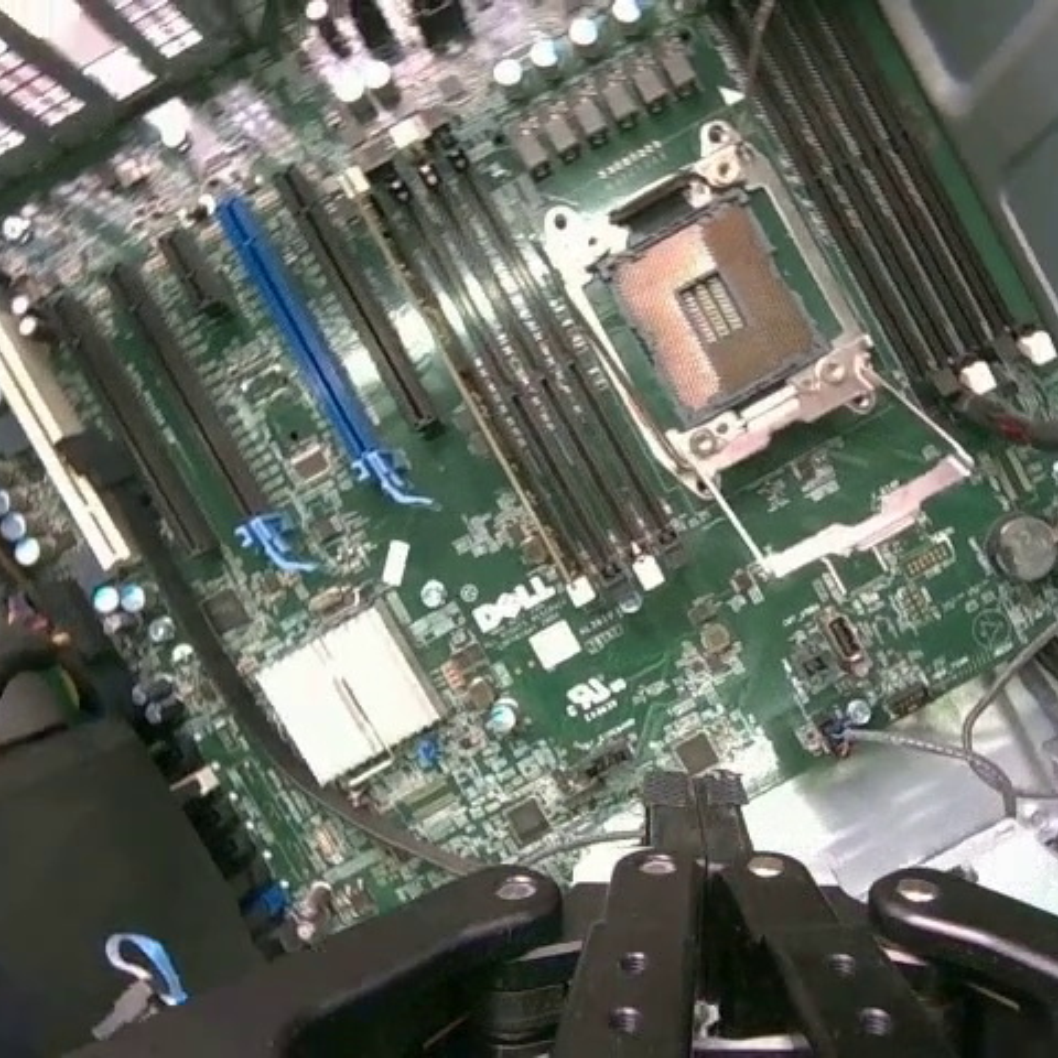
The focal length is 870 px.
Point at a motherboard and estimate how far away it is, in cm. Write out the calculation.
Location: (470, 384)
Opposite edges: (105, 636), (961, 175)
Span in pixels = √((961 - 105)² + (636 - 175)²) = 972 px
Actual span ≈ 30.5 cm
Distance = focal length × actual span / span in pixels = 870 × 30.5 / 972 = 27.3 cm
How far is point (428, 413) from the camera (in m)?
0.266
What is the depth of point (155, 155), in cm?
27.2
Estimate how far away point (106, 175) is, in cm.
27.2
